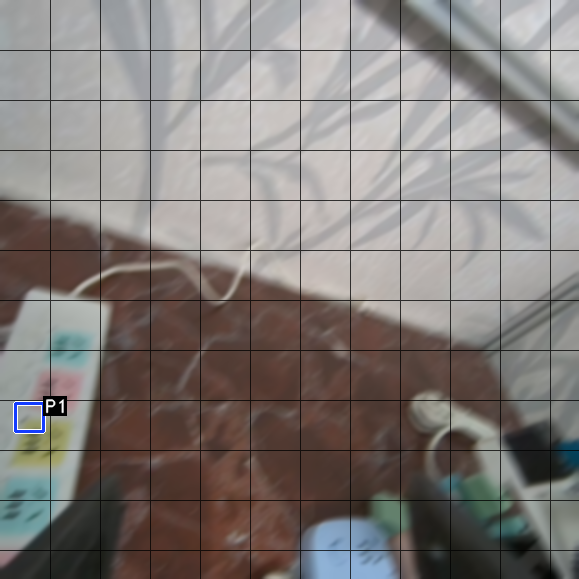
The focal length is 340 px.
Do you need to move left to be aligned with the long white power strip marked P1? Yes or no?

Yes

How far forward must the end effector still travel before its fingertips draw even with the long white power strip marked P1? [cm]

Approximately 14.9 cm

